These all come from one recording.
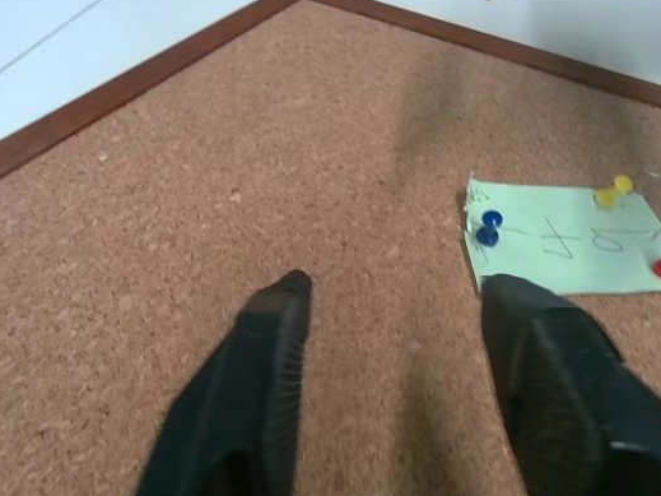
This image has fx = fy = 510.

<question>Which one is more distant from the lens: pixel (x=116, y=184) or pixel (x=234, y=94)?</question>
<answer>Pixel (x=234, y=94)</answer>
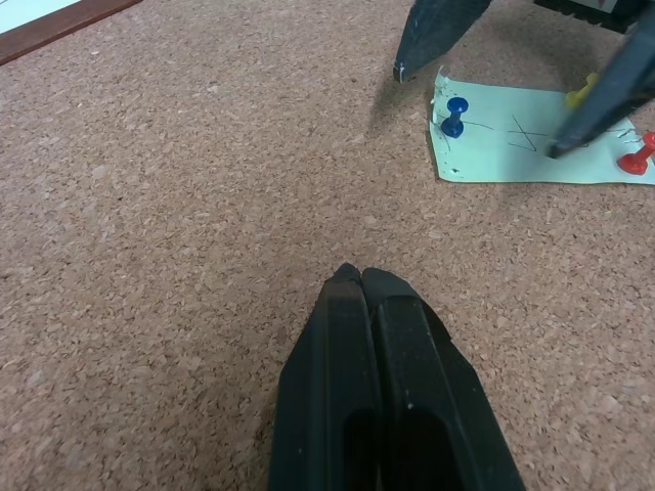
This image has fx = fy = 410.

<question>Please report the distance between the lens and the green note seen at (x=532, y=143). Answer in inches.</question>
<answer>About 6 inches</answer>
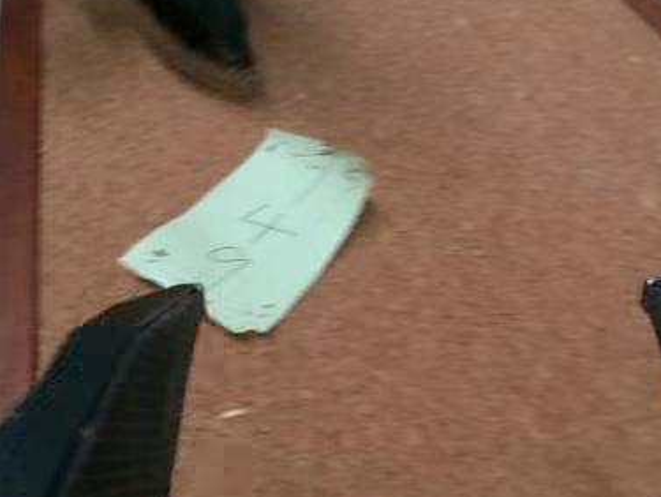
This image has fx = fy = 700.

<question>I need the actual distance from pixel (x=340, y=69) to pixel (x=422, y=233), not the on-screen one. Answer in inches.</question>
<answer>About 4 inches</answer>
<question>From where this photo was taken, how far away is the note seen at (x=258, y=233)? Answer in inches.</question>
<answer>About 9 inches</answer>
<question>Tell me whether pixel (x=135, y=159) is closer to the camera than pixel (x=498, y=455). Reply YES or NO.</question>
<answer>NO</answer>
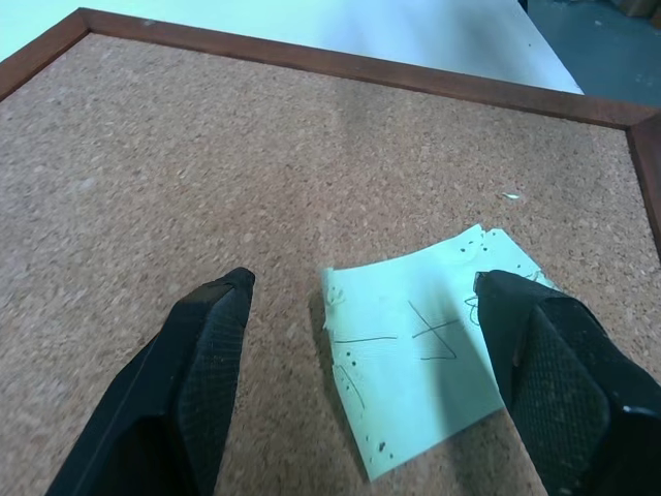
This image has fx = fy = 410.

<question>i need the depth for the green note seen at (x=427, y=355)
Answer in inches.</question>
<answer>About 4 inches</answer>
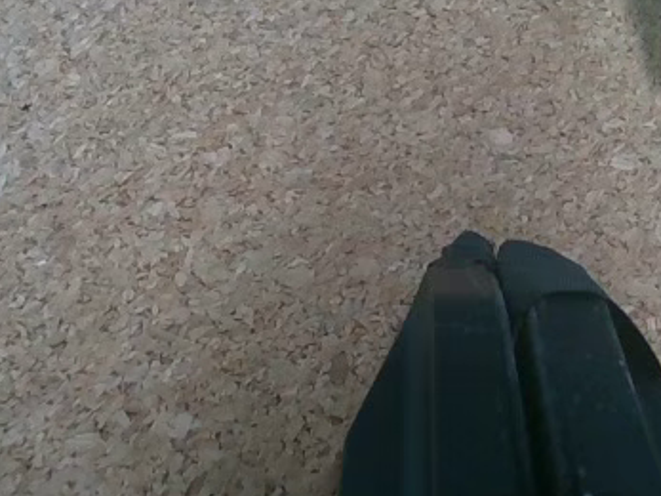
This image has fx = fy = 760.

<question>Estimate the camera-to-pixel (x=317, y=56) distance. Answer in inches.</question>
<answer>About 5 inches</answer>
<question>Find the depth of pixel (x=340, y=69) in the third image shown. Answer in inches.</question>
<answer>About 11 inches</answer>
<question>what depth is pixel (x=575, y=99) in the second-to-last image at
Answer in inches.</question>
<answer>About 7 inches</answer>
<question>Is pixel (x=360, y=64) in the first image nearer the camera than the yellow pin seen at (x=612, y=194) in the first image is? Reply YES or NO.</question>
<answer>NO</answer>
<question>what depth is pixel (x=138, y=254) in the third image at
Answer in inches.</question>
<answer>About 8 inches</answer>
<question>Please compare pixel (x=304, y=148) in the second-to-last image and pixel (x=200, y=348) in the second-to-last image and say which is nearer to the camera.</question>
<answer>Pixel (x=200, y=348) in the second-to-last image</answer>
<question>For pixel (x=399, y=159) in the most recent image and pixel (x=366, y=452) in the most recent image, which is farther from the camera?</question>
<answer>Pixel (x=399, y=159) in the most recent image</answer>
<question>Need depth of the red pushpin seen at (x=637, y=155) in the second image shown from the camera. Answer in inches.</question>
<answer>About 5 inches</answer>
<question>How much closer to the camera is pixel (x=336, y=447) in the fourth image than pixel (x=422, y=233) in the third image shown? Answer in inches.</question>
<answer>5 inches</answer>
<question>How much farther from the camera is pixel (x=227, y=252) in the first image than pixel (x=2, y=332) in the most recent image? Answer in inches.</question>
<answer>2 inches</answer>
